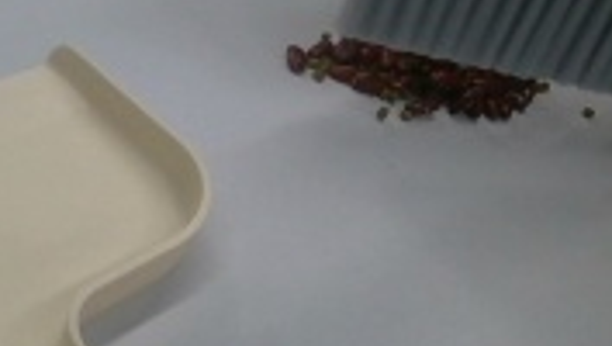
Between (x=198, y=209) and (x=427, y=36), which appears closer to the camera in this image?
(x=198, y=209)

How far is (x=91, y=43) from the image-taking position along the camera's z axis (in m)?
0.298

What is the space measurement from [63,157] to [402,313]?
12.1cm

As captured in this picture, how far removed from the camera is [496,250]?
0.925 feet

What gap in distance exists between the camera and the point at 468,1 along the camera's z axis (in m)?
0.282

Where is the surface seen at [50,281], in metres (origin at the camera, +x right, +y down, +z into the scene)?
(-0.073, 0.031, 0.207)

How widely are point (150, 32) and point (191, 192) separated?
110 mm

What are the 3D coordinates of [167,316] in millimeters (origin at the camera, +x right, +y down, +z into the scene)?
(-40, 41, 214)

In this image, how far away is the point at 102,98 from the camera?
0.840ft

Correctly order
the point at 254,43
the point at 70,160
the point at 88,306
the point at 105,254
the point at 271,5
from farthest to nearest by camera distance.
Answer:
the point at 271,5, the point at 254,43, the point at 70,160, the point at 105,254, the point at 88,306

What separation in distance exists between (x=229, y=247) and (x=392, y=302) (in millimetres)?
55

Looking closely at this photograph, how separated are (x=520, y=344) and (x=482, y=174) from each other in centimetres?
8.2

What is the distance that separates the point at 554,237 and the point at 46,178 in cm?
18.9

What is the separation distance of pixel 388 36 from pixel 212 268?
0.111m

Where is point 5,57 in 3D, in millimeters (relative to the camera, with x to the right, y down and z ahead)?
(-116, -45, 275)

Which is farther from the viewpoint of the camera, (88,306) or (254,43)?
(254,43)

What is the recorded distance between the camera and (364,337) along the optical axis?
0.233 m

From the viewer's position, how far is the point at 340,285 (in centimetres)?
24.5

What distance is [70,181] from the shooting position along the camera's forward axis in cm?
23.6

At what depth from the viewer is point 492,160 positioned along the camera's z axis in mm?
324

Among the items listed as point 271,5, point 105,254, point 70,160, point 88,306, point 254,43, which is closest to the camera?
point 88,306

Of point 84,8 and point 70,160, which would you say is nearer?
point 70,160

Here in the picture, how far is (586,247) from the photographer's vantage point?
0.300m
